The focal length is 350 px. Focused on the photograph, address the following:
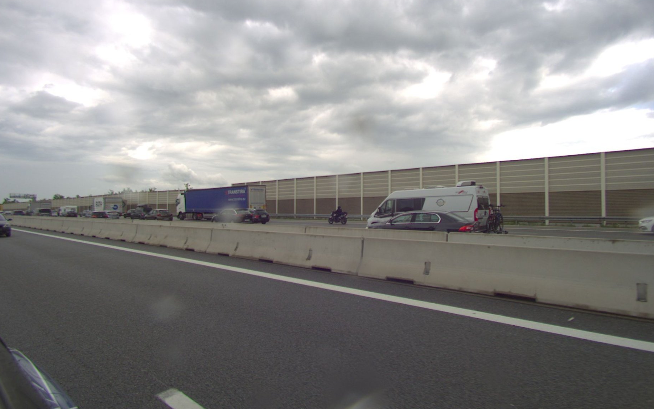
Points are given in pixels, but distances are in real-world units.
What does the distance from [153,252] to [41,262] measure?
3.08m

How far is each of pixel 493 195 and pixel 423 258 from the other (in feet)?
38.0

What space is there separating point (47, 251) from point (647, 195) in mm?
37227

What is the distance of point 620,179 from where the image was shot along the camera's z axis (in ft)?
92.8

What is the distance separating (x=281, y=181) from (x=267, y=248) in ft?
148

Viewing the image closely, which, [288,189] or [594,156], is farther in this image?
[288,189]

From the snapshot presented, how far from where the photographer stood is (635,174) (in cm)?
2760

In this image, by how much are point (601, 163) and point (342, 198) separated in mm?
27091

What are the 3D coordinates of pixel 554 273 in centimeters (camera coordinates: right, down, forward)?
(337, 99, 531)

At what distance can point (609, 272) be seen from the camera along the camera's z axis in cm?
492

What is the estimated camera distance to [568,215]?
30533mm

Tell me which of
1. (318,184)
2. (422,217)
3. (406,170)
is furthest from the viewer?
(318,184)

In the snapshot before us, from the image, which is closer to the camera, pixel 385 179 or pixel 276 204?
pixel 385 179

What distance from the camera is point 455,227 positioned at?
12747mm

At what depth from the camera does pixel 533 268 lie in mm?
5501

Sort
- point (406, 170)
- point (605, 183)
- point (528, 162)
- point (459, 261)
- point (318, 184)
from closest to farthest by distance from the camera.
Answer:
point (459, 261) < point (605, 183) < point (528, 162) < point (406, 170) < point (318, 184)

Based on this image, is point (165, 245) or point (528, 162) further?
point (528, 162)

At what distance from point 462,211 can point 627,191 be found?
2052cm

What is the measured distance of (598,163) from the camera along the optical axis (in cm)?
2927

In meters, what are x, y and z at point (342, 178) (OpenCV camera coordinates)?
(2.06, -3.32, 46.91)

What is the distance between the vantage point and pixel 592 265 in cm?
507

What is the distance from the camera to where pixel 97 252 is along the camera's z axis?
1237 cm

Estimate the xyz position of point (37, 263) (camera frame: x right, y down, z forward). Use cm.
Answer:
(-827, 163, 1004)
